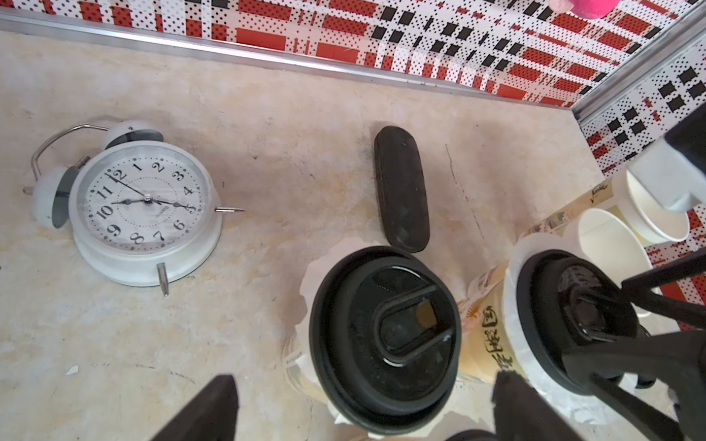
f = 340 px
What's the depth of the white alarm clock at (146,207) in this frame? Round it. Answer: 0.29 metres
Find which of the black oblong case at (401,189) and pixel (286,402) lies farther from the camera. Answer: the black oblong case at (401,189)
Quick one: pixel (395,252) or pixel (278,298), which is farther out from the camera? Answer: pixel (278,298)
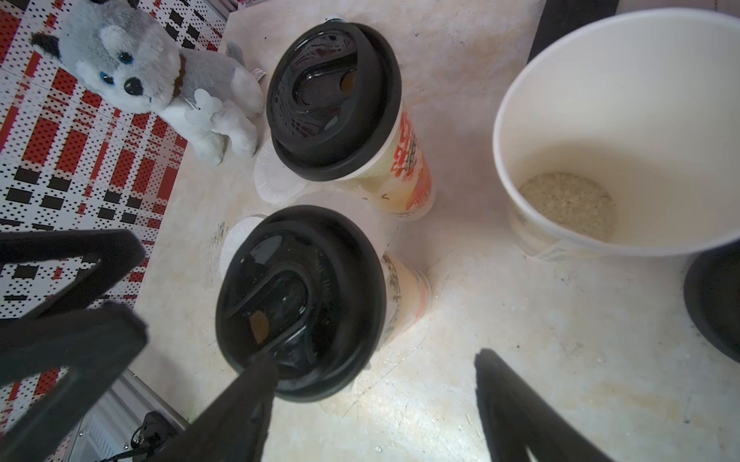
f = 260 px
What's the depth of the black lid at (300,300) in this frame? Round it. Answer: 0.12 metres
Find which of pixel (660,338) and pixel (92,62) lies farther from the camera. Answer: pixel (92,62)
Quick one: pixel (231,32) or pixel (69,67), which is farther out from the camera? Answer: pixel (231,32)
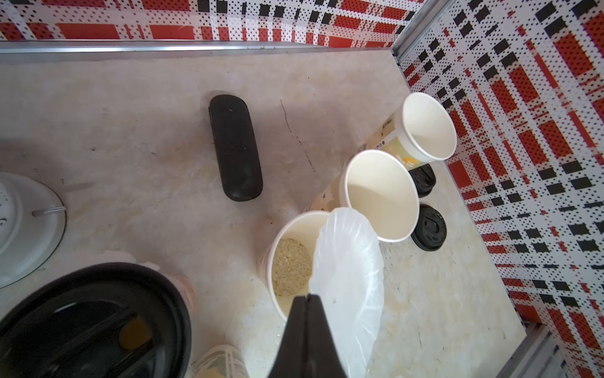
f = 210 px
What's the depth of pixel (435,357) in this frame? Round it. Answer: 0.37 metres
Find which of pixel (552,83) and pixel (546,330) lies farther from the camera. Answer: pixel (546,330)
Quick one: pixel (338,129) or pixel (89,197), which is farther out from the camera? Answer: pixel (338,129)
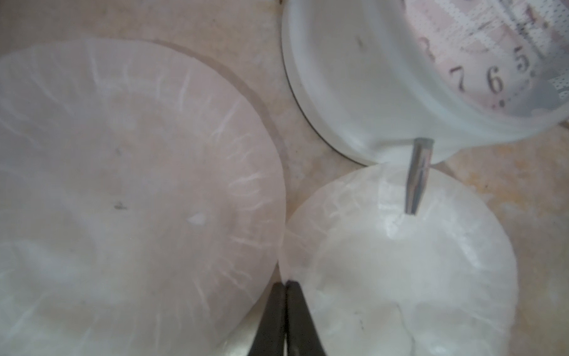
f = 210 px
What's the depth of the white alarm clock at (387,69) in this frame? Round it. Answer: 0.06 metres
Quick one: pixel (391,84) or the larger-looking sheet at (127,183), which is farther out from the camera? Answer: the larger-looking sheet at (127,183)
